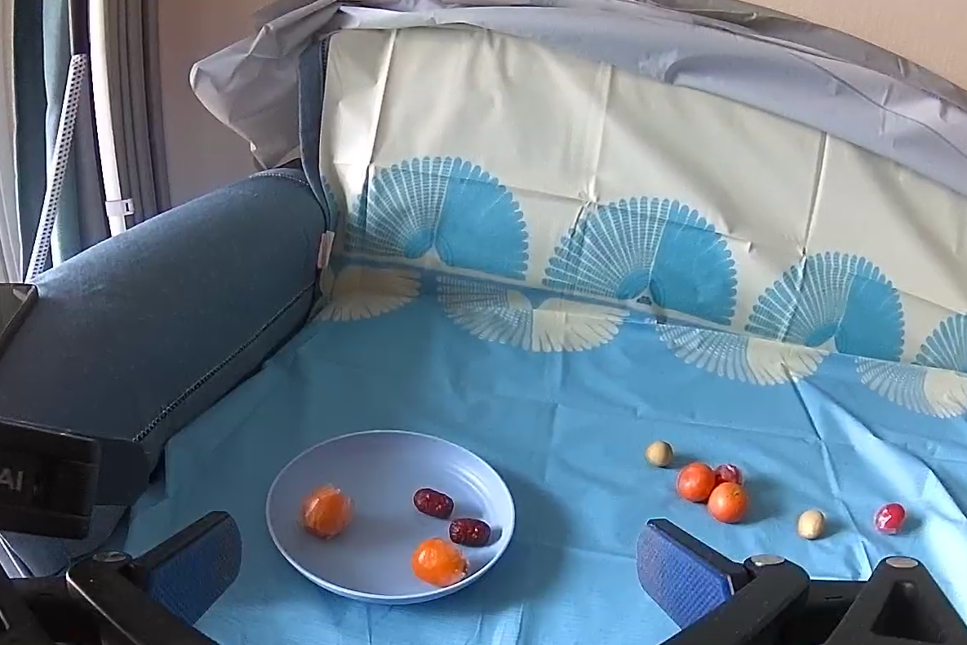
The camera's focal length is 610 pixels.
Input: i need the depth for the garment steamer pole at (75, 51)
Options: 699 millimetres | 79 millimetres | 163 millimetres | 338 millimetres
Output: 699 millimetres
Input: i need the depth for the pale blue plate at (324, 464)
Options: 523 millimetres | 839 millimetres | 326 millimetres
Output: 523 millimetres
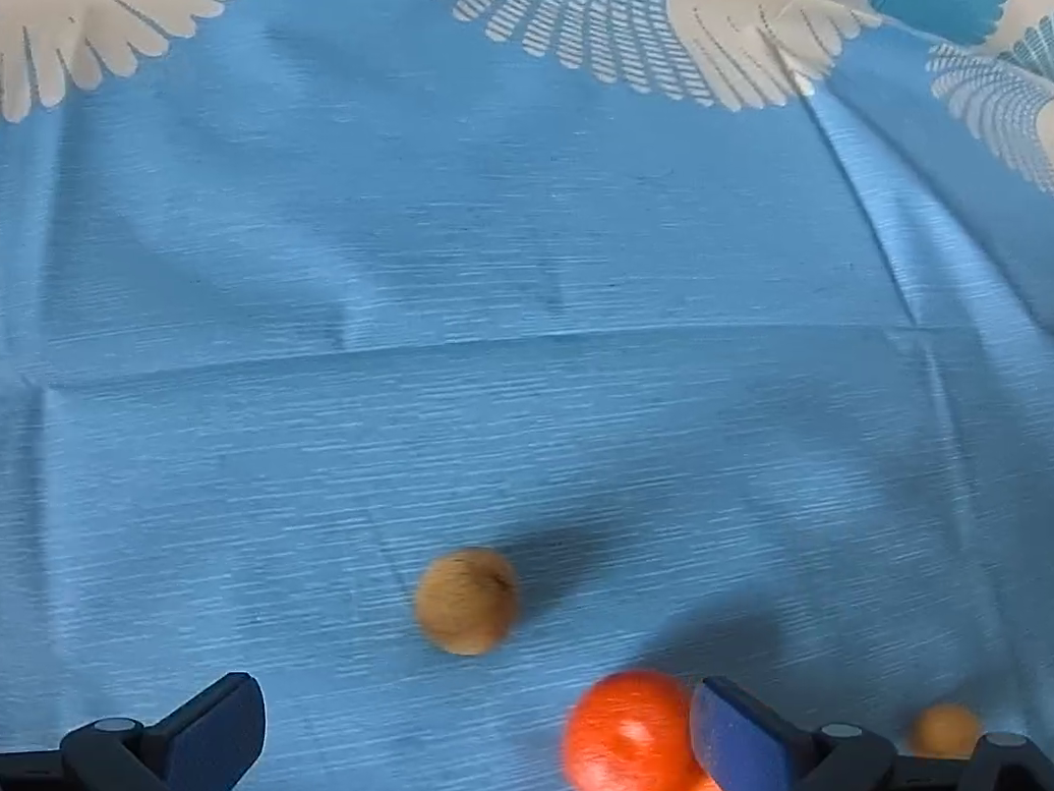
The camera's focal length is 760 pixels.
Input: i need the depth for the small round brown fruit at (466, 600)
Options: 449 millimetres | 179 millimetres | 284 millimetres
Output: 179 millimetres
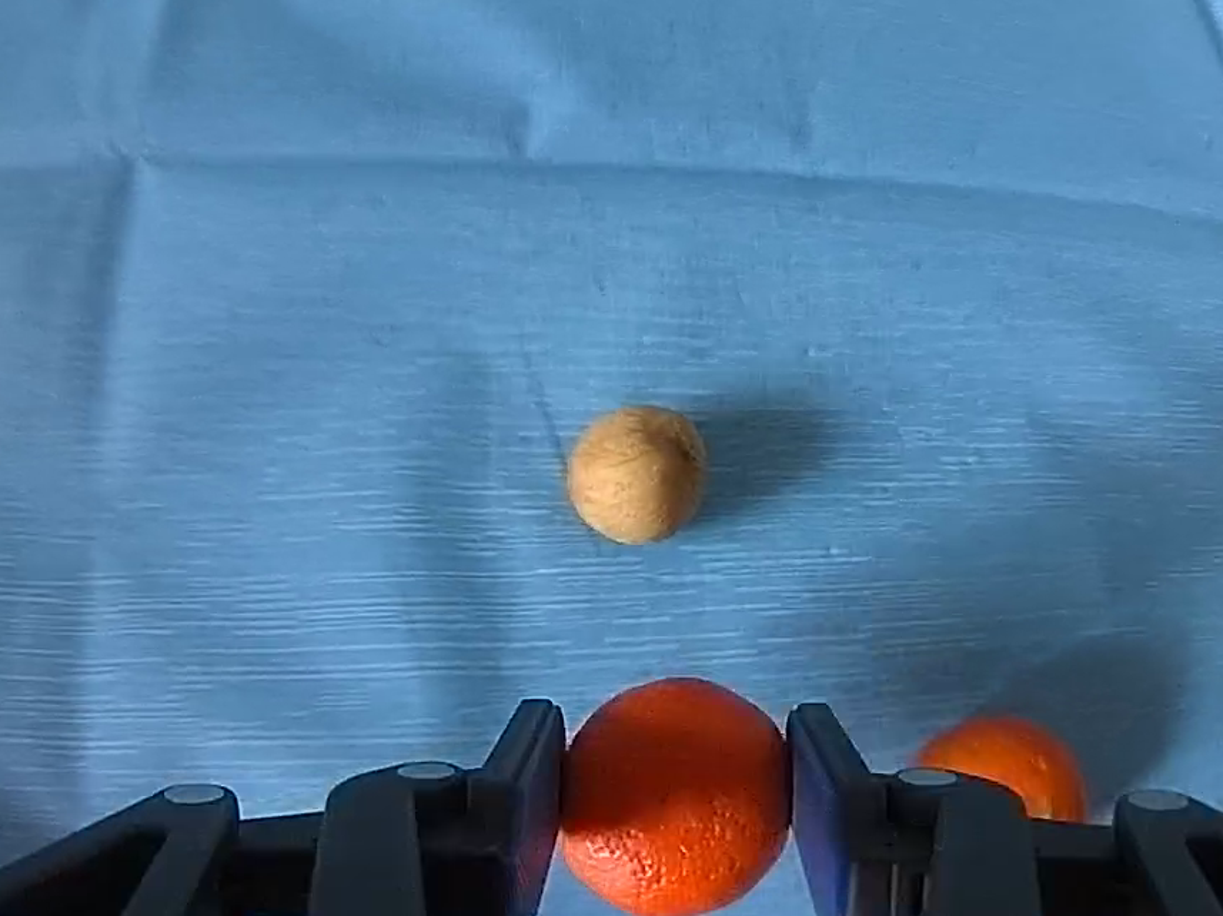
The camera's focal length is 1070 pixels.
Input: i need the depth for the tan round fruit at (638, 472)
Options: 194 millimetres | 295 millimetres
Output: 194 millimetres
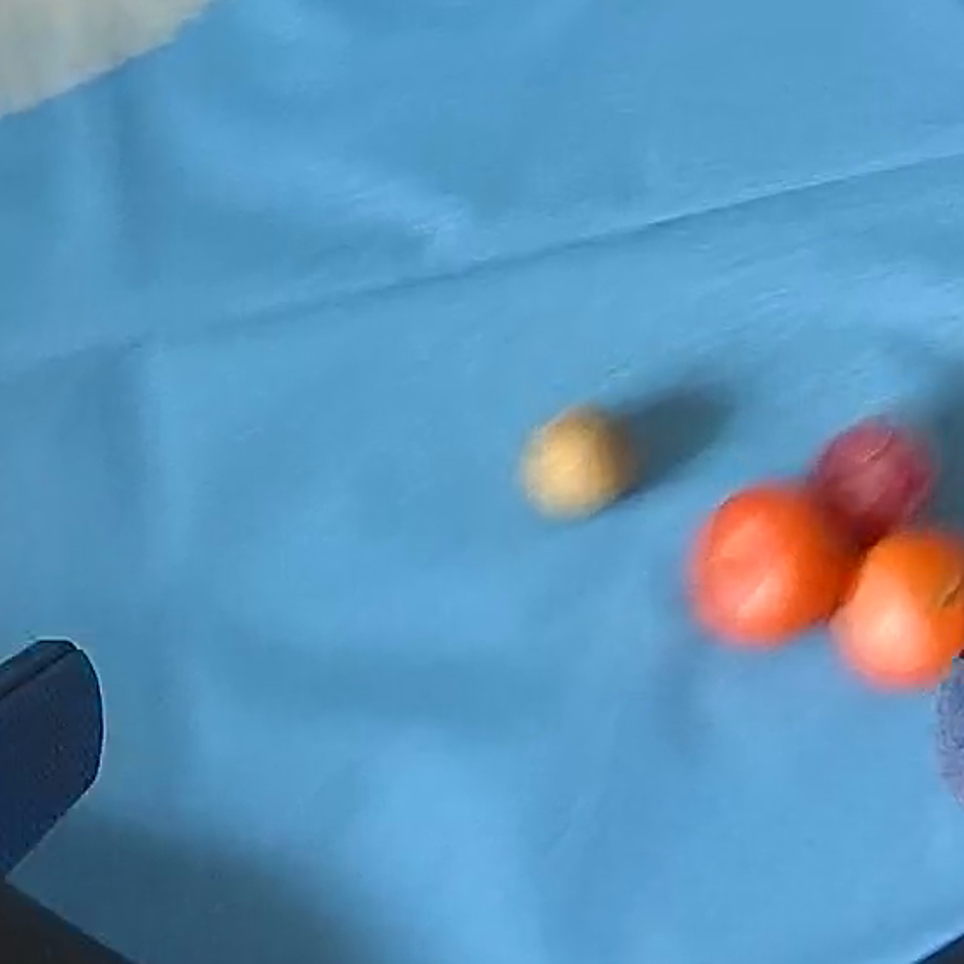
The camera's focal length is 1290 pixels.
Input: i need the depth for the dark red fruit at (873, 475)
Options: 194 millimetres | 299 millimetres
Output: 299 millimetres
